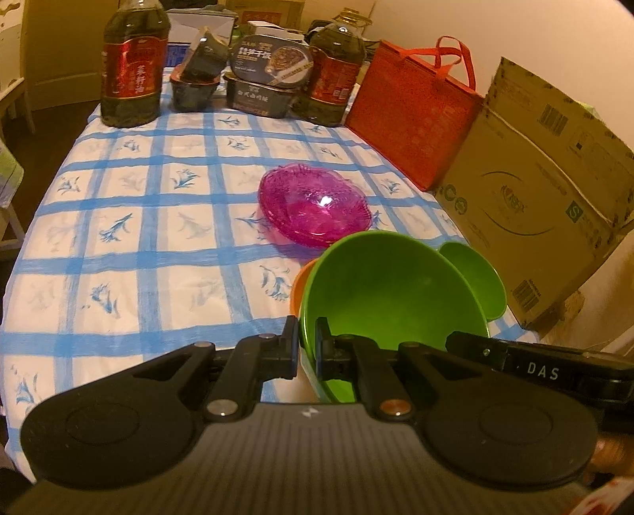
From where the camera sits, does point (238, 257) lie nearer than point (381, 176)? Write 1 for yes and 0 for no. 1
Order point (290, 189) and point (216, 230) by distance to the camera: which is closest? Point (216, 230).
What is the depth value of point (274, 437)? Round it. Roughly 5 cm.
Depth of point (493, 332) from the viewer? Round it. Roughly 45 cm.
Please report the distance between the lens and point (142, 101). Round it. Roughly 53 cm.
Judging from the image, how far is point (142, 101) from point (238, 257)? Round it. Roughly 46 cm.
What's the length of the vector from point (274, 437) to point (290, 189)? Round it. Roughly 48 cm.
